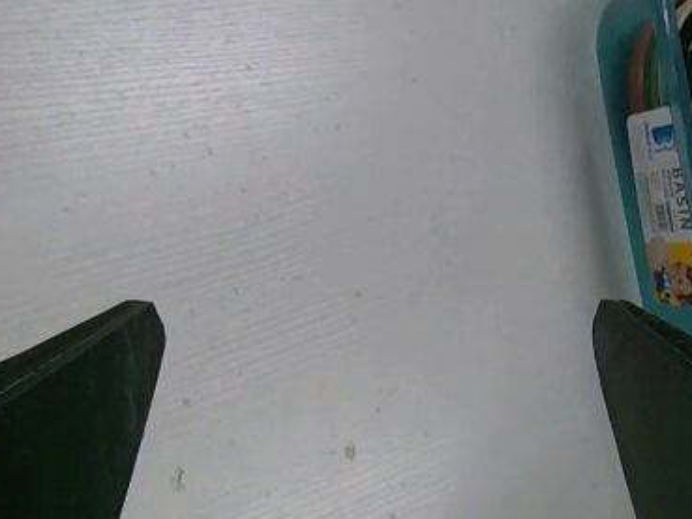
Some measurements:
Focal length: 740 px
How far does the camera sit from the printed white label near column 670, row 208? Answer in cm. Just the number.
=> 43
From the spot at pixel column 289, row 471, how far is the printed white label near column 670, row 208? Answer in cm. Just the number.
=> 27
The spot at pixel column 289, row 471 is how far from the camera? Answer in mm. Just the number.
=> 374
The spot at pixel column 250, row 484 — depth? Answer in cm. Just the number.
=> 36
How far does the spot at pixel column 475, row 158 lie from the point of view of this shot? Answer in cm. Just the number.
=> 43
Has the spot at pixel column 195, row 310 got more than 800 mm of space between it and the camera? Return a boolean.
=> false
